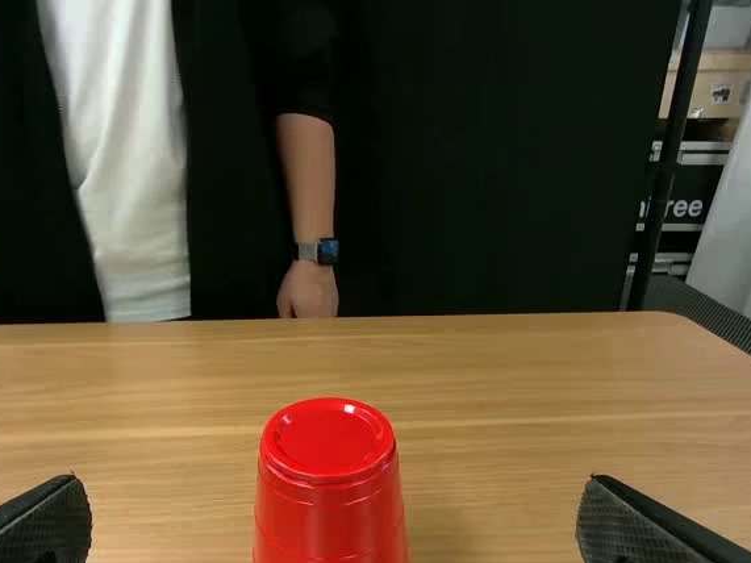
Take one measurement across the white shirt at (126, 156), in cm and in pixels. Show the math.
Real span: about 13.9 cm
Opposite edges: (67, 164), (186, 148)
Span in pixels = sqrt((186 - 67)^2 + (164 - 148)^2) = 120 px
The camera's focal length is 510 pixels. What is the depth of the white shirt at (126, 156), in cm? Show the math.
Depth = focal length * real span / span in pixels = 510 * 13.9 / 120 = 59.1 cm
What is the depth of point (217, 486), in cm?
37.0
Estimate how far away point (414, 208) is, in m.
0.777
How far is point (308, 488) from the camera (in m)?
0.206
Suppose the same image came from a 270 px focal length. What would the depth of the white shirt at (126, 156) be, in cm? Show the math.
Depth = focal length * real span / span in pixels = 270 * 13.9 / 120 = 31.3 cm
